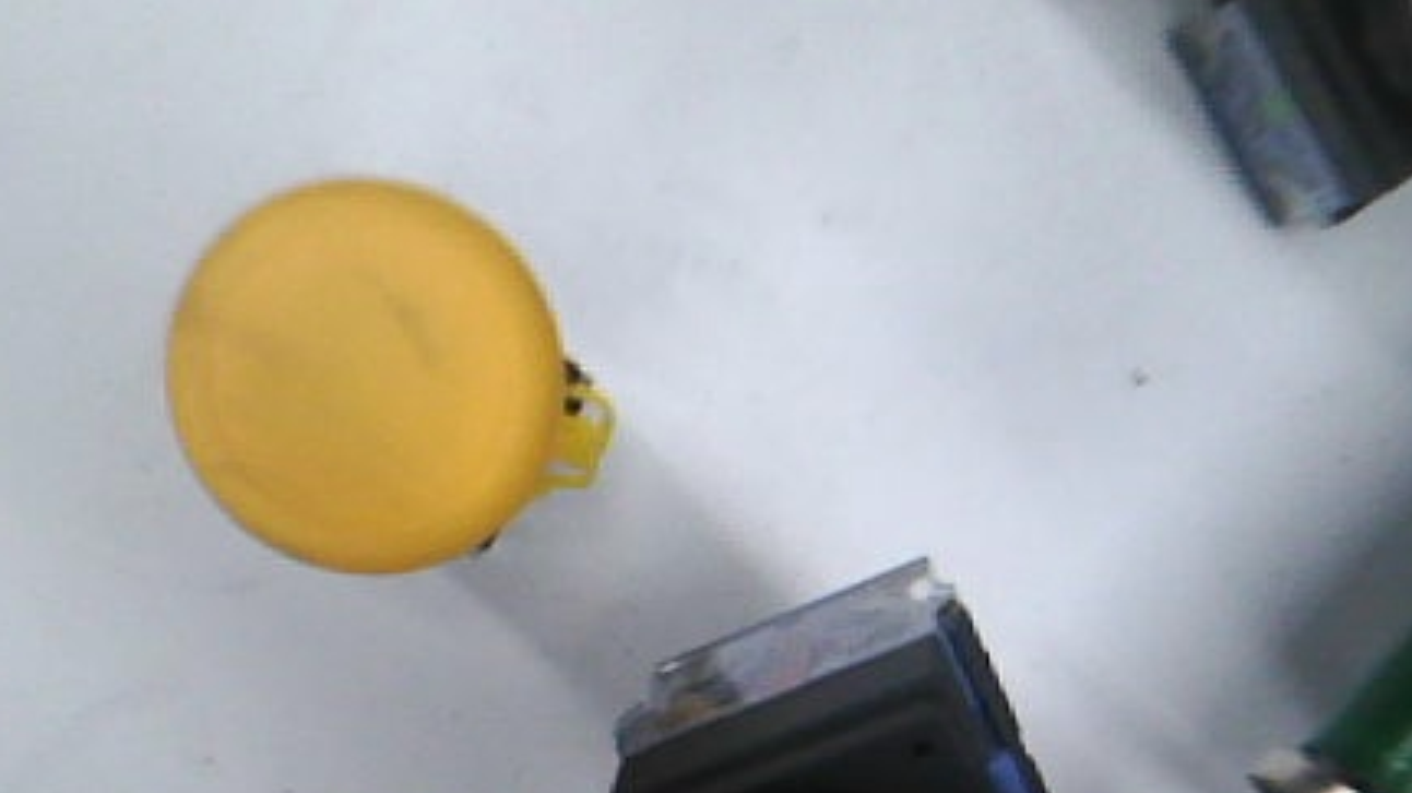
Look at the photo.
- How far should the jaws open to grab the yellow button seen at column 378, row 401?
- 3.9 centimetres
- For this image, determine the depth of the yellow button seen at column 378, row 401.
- 16.1 centimetres
